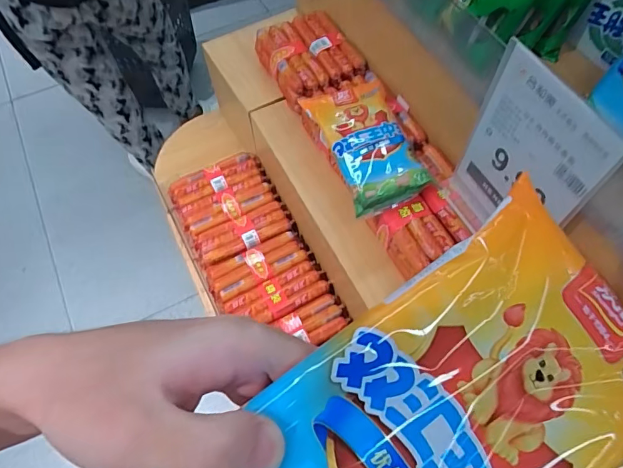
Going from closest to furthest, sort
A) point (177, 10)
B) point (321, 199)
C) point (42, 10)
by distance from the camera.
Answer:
point (321, 199)
point (42, 10)
point (177, 10)

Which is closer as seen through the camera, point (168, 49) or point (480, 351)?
point (480, 351)

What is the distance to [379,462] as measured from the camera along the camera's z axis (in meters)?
0.156

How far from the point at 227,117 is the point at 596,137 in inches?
32.72

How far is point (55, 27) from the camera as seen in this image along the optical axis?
1116 mm

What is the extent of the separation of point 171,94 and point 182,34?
0.481 m

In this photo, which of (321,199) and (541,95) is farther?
(321,199)

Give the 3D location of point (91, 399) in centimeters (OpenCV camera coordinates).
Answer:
(-7.7, 5.8, 16.0)

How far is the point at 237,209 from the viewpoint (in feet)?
2.663

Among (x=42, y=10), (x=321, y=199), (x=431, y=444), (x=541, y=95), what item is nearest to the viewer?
(x=431, y=444)

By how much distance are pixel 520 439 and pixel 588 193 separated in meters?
0.318

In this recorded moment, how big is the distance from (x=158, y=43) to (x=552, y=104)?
4.644 ft

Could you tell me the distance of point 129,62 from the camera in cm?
181.1

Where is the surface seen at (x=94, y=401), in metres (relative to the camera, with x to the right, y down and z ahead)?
(-0.076, 0.058, 0.158)

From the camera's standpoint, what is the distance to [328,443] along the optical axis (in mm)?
158

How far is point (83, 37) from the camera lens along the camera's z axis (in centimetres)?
126.1

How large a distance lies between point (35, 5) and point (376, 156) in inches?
36.04

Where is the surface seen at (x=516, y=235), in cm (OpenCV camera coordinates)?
(8.2, 0.1, 18.2)

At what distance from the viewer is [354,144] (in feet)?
1.995

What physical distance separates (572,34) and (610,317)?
19.13 inches

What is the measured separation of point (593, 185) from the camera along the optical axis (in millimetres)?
404

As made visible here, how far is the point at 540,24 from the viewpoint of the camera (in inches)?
19.84

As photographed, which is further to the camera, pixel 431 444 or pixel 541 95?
pixel 541 95
